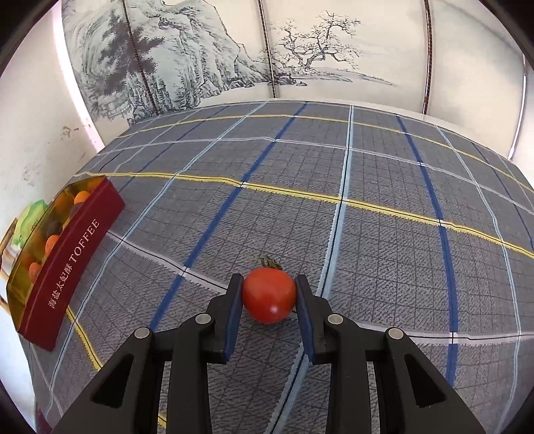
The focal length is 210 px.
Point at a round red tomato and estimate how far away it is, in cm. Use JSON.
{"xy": [269, 295], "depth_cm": 10.1}
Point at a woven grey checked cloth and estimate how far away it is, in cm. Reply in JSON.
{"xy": [367, 234], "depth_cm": 15.2}
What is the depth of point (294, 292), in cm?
10.6
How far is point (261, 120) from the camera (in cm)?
34.5
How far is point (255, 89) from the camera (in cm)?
56.9
